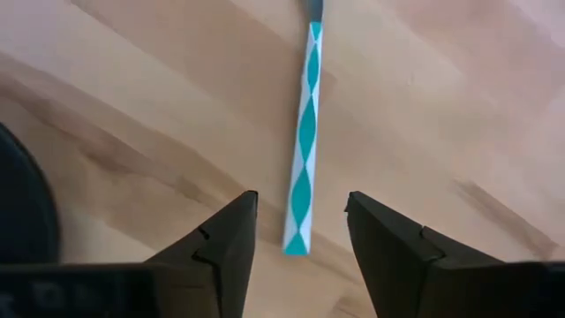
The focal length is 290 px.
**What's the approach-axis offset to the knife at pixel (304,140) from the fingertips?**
Estimated 4.7 cm.

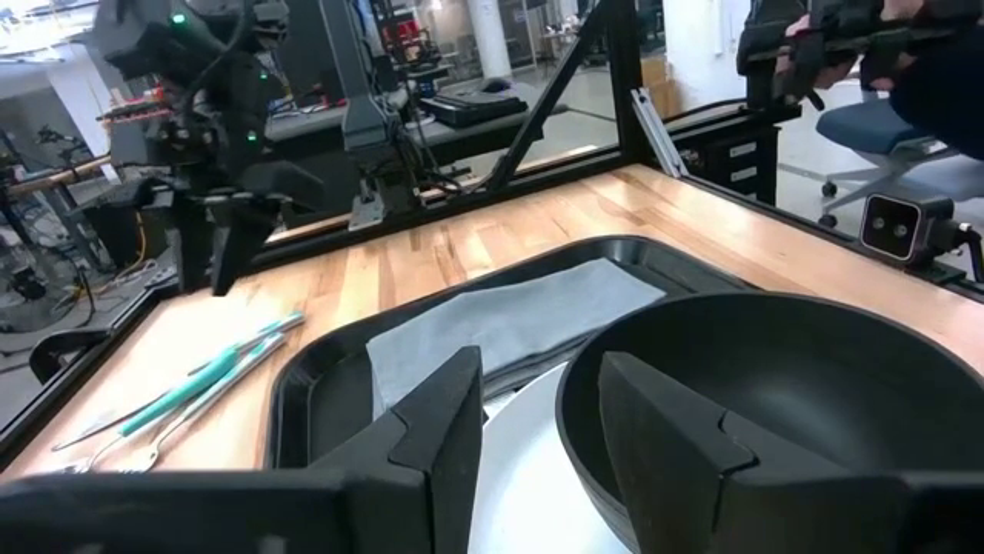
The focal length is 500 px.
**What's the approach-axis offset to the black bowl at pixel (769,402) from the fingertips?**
Estimated 11.5 cm.

